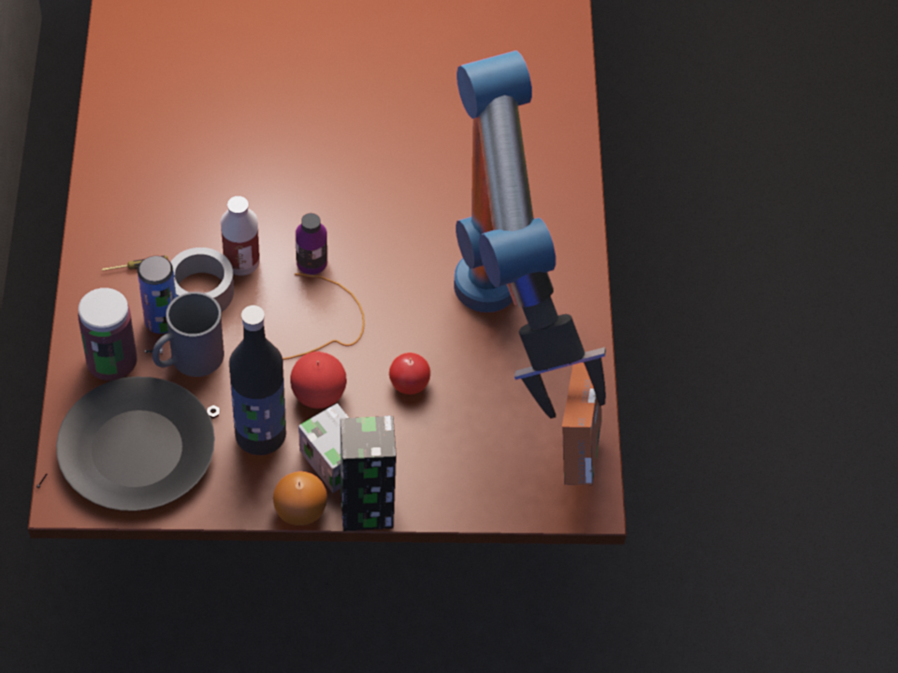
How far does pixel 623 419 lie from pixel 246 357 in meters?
1.467

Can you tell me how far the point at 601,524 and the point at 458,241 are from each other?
484 mm

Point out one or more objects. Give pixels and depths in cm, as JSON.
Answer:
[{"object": "mug", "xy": [193, 335], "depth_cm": 300.9}, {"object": "box", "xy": [368, 473], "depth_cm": 282.8}]

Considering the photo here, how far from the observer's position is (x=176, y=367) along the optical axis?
3.101 metres

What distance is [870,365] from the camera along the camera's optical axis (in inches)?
167.95

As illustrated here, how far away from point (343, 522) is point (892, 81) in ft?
7.502

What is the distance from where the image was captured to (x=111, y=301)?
2995mm

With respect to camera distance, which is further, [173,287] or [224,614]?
[224,614]

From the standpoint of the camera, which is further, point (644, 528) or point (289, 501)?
point (644, 528)

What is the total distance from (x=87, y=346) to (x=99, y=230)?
28.7 centimetres

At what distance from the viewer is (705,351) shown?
426.8 centimetres

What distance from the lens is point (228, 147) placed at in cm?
335.1

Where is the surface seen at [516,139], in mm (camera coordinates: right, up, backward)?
(93, 269, -2836)

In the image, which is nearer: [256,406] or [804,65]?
[256,406]

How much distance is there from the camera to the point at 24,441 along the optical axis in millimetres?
4080

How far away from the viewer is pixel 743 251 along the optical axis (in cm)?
442.0

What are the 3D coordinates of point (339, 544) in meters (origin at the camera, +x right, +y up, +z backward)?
(-0.211, -0.399, -3.977)

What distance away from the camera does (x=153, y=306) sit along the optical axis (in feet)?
10.084
